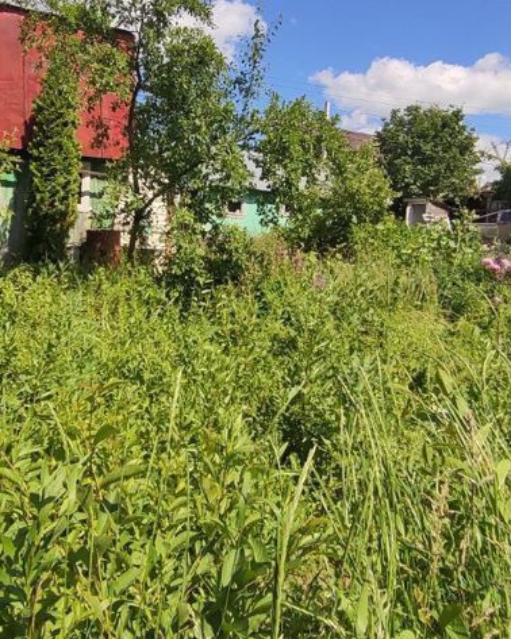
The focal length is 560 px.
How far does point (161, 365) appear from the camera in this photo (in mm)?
3298

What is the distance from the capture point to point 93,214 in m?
7.42

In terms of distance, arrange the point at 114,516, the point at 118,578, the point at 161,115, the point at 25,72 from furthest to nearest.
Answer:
the point at 25,72 > the point at 161,115 > the point at 114,516 > the point at 118,578

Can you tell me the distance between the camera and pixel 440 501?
1.23 m

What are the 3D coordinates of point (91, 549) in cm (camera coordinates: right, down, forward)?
(-32, 43, 111)

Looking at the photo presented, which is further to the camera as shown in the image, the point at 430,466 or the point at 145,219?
the point at 145,219

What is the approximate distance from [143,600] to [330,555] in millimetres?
494

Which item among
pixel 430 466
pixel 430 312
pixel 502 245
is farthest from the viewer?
pixel 502 245

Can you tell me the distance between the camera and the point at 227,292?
6191 millimetres

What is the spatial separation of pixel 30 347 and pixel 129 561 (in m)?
2.35

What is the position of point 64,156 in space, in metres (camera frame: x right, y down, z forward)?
(-3.71, -3.17, 10.13)

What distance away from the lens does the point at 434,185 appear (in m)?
35.5

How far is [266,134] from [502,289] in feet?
10.8

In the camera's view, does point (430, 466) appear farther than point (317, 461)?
No

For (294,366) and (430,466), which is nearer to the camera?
(430,466)

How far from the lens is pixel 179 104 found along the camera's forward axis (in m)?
6.71

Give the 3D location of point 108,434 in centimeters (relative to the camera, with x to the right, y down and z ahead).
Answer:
(-33, 25, 126)

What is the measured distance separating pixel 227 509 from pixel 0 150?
266 inches

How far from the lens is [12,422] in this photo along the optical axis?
2.25 m

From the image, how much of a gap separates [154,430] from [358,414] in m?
0.82

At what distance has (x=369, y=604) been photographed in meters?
1.23

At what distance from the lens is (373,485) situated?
1.45m

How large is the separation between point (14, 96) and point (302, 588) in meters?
11.5
